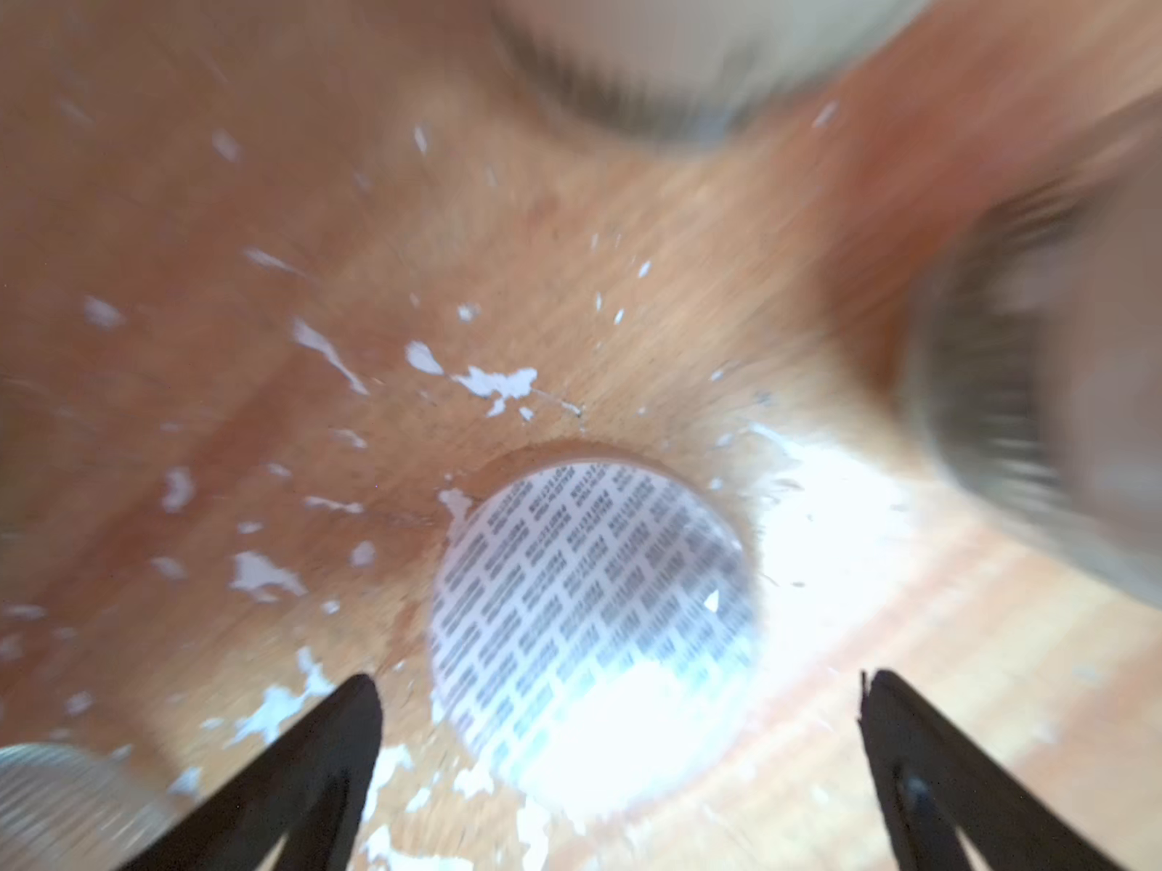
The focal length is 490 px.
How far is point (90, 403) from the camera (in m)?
0.125
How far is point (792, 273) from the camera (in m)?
0.123
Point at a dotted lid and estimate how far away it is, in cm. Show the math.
Location: (590, 603)
Edge pixels: (513, 788), (674, 479)
Size in the image = sqrt((674 - 513)^2 + (788 - 479)^2) = 348 px
True size: about 8.5 cm
Depth = focal length * true size / size in the image = 490 * 8.5 / 348 = 12.0 cm
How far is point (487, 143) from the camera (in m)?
0.119
